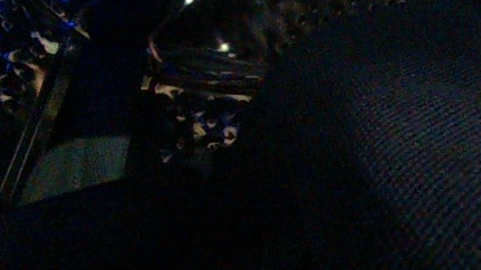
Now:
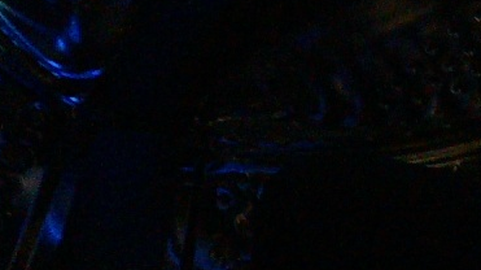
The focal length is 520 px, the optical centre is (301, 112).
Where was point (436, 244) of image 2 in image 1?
on the gripper
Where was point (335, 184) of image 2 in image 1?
on the gripper
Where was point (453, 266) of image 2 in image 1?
on the gripper
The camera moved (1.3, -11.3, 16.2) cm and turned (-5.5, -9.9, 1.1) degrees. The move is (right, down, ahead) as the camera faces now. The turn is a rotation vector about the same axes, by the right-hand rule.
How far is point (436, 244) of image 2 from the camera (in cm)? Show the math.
Same point in image 1: it moves with the camera, so can't triangulate
Estimated depth ≈ 7.1 cm
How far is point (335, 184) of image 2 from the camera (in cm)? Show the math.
Same point in image 1: it moves with the camera, so can't triangulate
Estimated depth ≈ 8.5 cm
